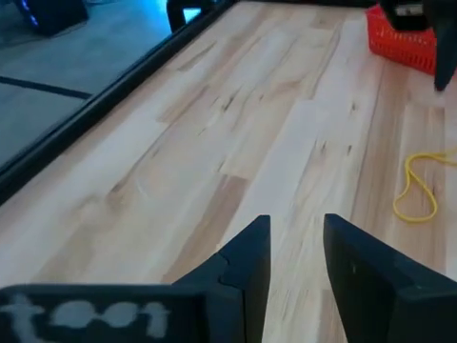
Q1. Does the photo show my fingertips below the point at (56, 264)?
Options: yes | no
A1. no

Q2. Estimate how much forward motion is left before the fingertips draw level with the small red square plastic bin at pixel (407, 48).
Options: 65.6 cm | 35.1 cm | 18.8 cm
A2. 35.1 cm

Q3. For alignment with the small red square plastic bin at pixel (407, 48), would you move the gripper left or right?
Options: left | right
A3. right

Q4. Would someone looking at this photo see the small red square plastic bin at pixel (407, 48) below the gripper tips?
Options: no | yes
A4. no

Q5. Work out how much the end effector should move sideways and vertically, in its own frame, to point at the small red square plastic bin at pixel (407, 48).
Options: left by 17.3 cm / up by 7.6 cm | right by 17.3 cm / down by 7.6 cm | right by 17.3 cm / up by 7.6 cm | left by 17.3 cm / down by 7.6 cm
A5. right by 17.3 cm / up by 7.6 cm

